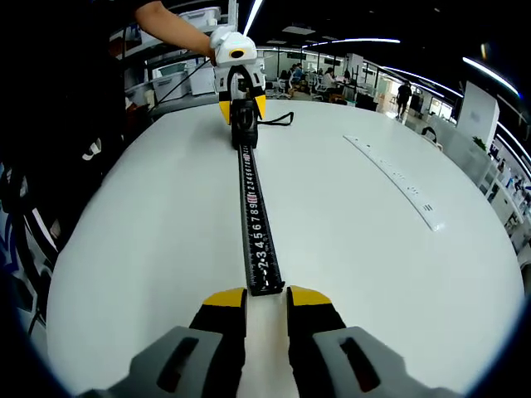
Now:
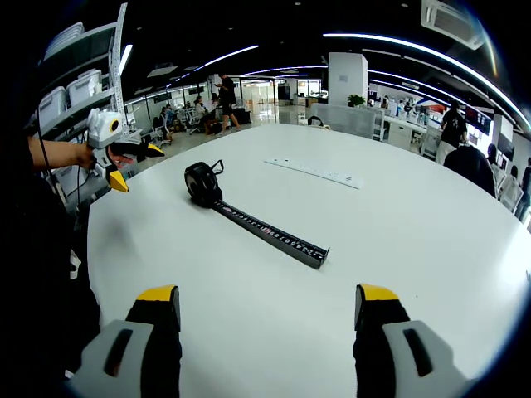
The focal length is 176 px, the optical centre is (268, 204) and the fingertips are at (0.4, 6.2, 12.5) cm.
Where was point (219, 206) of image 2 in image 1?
[242, 151]
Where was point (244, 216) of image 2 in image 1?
[251, 171]
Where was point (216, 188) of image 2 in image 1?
[251, 131]
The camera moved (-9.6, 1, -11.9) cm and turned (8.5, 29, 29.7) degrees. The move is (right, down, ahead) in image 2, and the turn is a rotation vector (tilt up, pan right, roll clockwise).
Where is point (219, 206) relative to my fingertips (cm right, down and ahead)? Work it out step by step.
Match in image 1: (242, 151)
Lens distortion: small
Without the rotation = (242, 151) rotated by (-8.5, -29, -29.7) degrees = (116, 219)
Disparity in x = 116 − 219 = -103 px
Pixels from centre = 116 − 268 = -152 px
Depth = (focal length × move right − pixels from centre × move ahead) / disparity = (176 × (-9.6) − (-152) × (-11.9)) / (-103) = (-1689.6 − 1808.8) / (-103) = -3498.4 / (-103) = 34.0 cm
Right of the camera ≈ -9.7 cm
Down from the camera ≈ 0.5 cm
Offset = (right, down, depth) − fingertips = (-9.7, 0.5, 34.0) − (0.4, 6.2, 12.5) = (-10.1, -5.7, 21.5) cm
Would the fingertips close on that exact spot? no
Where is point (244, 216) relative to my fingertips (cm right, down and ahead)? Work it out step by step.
Match in image 1: (251, 171)
Lens distortion: small
Without the rotation = (251, 171) rotated by (-8.5, -29, -29.7) degrees = (141, 234)
Disparity in x = 141 − 244 = -103 px
Pixels from centre = 141 − 268 = -127 px
Depth = (focal length × move right − pixels from centre × move ahead) / disparity = (176 × (-9.6) − (-127) × (-11.9)) / (-103) = (-1689.6 − 1511.3) / (-103) = -3200.9 / (-103) = 31.1 cm
Right of the camera = (x − centre x) × depth / focal length = (244 − 268) × 31.1 / 176 = -4.2 cm
Down from the camera = (y − centre y) × depth / focal length = (216 − 204) × 31.1 / 176 = 2.1 cm
Offset = (right, down, depth) − fingertips = (-4.2, 2.1, 31.1) − (0.4, 6.2, 12.5) = (-4.6, -4.1, 18.6) cm
Would the fingertips close on that exact spot? no
